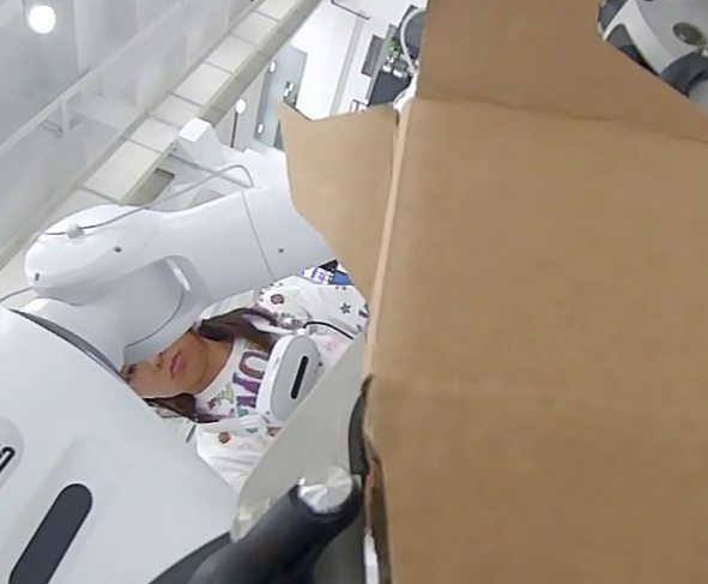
measured depth of the spot at column 421, row 423: 6.8 cm.
the spot at column 417, row 385 distance from lens: 7.2 cm.
the carton located at column 646, row 498 depth: 6.1 cm.
closer to viewer the spot at column 122, row 325 vs the spot at column 498, row 554: The spot at column 498, row 554.
the spot at column 364, row 14 camera distance: 630.3 cm.
the spot at column 141, row 258 depth estimate: 52.6 cm.
